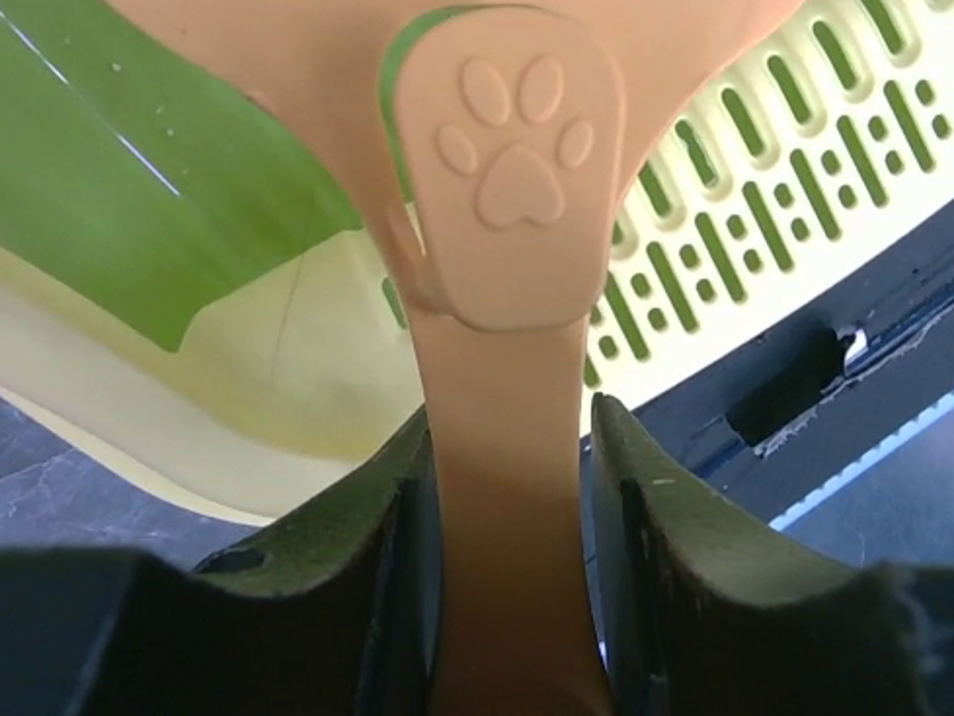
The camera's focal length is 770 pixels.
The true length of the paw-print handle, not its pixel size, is four centimetres.
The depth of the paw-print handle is eight centimetres.
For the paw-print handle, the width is two centimetres.
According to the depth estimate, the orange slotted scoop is eight centimetres from the camera.
